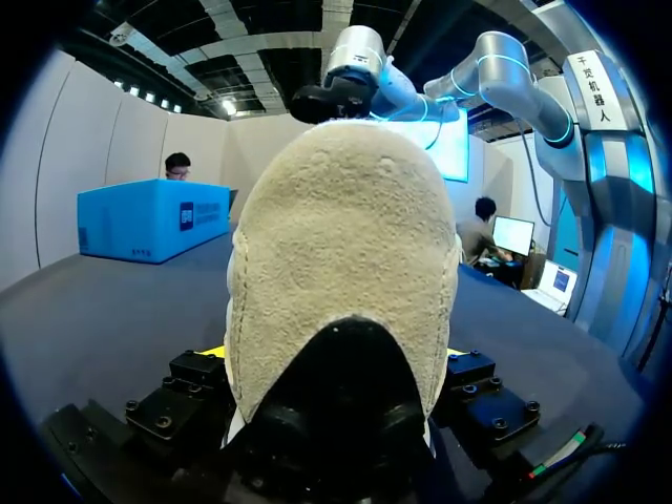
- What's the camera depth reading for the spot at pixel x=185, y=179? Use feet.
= 4.6
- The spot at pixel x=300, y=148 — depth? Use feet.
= 0.2
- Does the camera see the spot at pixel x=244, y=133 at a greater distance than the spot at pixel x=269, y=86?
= No
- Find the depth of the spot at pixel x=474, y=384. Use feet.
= 0.2
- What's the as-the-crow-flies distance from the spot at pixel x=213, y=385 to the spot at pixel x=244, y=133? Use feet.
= 9.1
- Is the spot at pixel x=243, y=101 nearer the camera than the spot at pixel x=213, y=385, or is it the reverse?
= spot at pixel x=213, y=385
